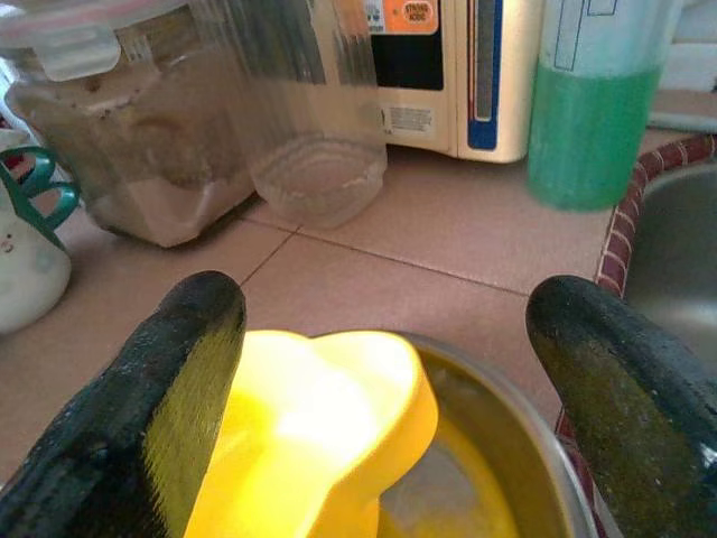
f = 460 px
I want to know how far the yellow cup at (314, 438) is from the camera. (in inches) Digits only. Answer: 4.6
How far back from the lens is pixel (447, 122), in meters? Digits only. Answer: 0.284
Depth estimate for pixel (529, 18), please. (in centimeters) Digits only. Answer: 22.4
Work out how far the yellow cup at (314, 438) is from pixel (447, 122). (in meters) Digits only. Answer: 0.226
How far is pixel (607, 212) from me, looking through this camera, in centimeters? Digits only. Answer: 26.8
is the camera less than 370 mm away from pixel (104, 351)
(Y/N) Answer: Y.
